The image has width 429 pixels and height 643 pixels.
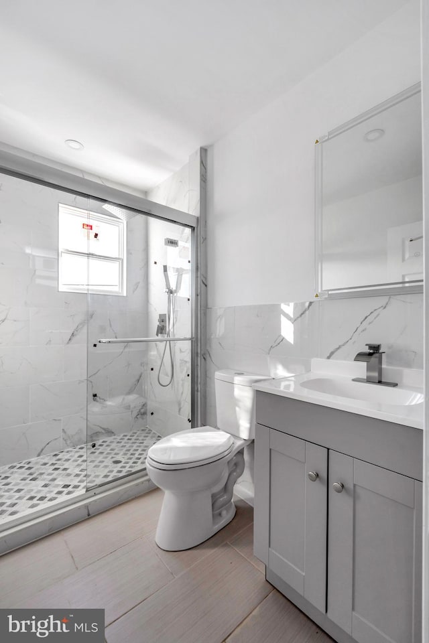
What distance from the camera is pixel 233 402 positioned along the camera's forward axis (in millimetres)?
1701

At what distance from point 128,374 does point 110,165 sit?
1.80 m

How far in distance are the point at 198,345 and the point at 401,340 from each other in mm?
1364

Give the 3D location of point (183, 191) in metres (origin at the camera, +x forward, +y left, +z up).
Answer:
(2.47, 0.26, 1.10)

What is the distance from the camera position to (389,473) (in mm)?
821

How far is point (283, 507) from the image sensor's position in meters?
1.10

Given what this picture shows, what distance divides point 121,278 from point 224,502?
1507 mm

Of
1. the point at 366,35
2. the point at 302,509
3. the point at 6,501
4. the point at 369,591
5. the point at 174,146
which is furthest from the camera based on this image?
the point at 174,146

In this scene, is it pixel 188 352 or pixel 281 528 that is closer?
pixel 281 528

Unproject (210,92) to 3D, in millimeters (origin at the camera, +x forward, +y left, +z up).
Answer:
(1709, 22, 1344)

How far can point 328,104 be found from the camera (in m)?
1.48

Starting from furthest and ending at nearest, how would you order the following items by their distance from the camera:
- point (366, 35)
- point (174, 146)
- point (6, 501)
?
1. point (174, 146)
2. point (6, 501)
3. point (366, 35)

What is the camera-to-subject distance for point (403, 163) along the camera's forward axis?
4.02 ft

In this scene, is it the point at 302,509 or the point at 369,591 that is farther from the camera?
the point at 302,509

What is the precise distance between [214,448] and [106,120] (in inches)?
84.9

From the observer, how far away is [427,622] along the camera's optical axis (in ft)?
1.85

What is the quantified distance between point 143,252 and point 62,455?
178cm

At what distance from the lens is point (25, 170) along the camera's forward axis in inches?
59.6

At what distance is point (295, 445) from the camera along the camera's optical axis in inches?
41.8

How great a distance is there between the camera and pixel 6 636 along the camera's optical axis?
1030mm

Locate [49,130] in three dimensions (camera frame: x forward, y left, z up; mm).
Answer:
(2051, 1160, 1339)

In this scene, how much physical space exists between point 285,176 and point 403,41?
68cm

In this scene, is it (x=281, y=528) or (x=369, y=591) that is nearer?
(x=369, y=591)
